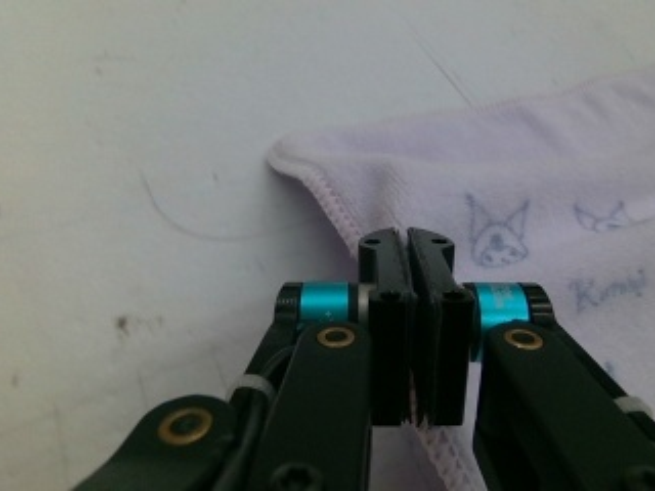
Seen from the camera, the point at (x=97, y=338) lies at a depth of 4.9 in.
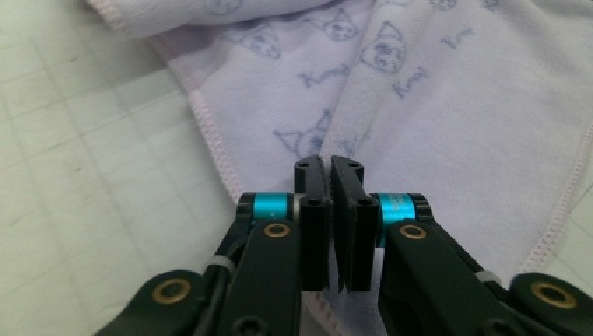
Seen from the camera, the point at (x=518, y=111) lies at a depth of 6.3 in.
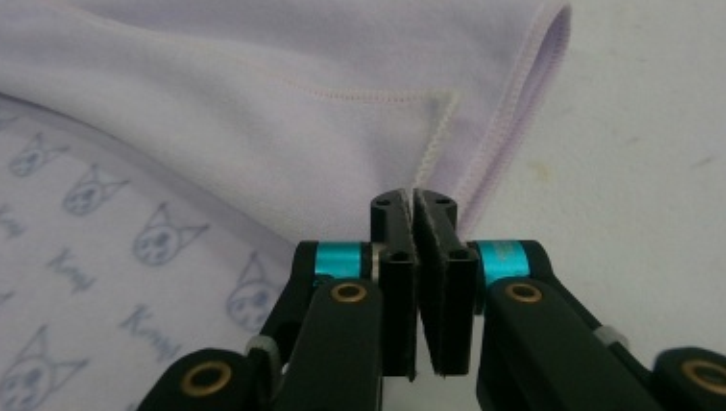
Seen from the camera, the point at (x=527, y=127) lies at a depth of 6.5 in.
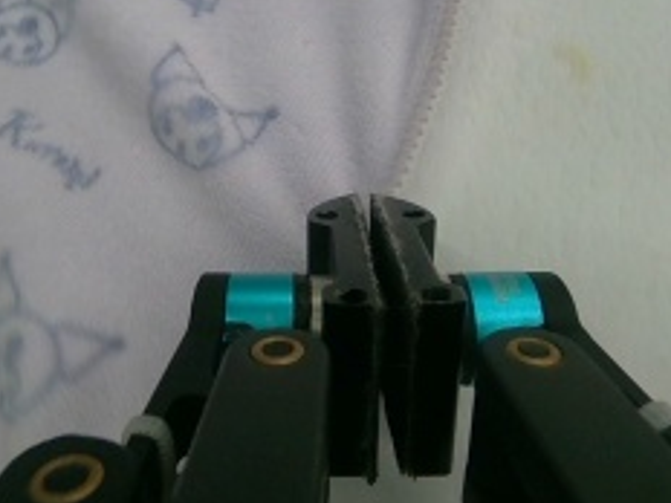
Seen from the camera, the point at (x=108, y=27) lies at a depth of 5.6 in.
